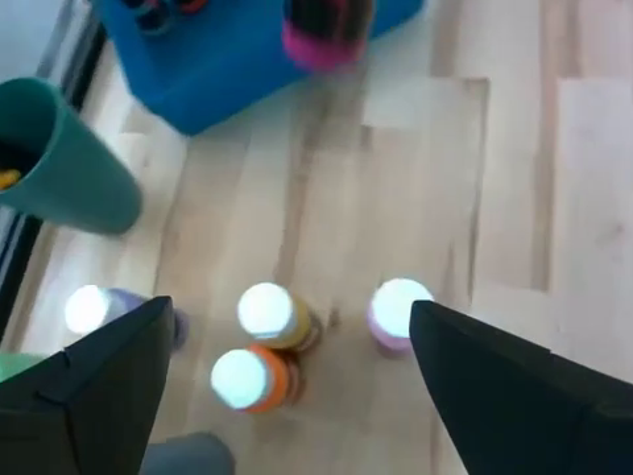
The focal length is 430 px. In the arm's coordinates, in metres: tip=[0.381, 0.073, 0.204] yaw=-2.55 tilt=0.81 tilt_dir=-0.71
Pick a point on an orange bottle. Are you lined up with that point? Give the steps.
Orange bottle: at (255, 376)
Where the gripper would land if it went straight down: (350, 386)
Offset right in the image ~ -0.037 m
Offset up in the image ~ -0.004 m
Image right, in the arm's axes = (cos(yaw), sin(yaw)) = (cos(-2.55), sin(-2.55)) = (-0.830, -0.558)
Image up, in the arm's axes = (-sin(yaw), cos(yaw)) = (0.558, -0.830)
Move = offset right * image right + offset up * image up = -0.037 * (-0.830, -0.558) + (-0.004) * (0.558, -0.830) = (0.028, 0.024) m
New position = tip + move = (0.381, 0.073) + (0.028, 0.024) = (0.409, 0.097) m
Distance to move = sqrt(0.028**2 + 0.024**2) = 0.037 m
Lined up (within 0.02 m)? 0.037 >= 0.02, so no
